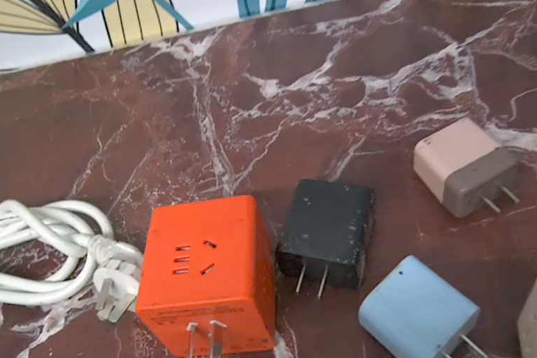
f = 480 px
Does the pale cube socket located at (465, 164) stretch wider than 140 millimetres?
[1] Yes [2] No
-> [2] No
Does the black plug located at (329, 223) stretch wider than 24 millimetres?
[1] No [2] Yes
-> [2] Yes
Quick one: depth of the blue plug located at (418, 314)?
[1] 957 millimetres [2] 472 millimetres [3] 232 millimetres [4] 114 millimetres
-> [3] 232 millimetres
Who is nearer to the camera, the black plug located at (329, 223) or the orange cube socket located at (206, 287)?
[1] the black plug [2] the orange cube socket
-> [2] the orange cube socket
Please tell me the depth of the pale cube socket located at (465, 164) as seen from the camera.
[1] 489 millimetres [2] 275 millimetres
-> [2] 275 millimetres
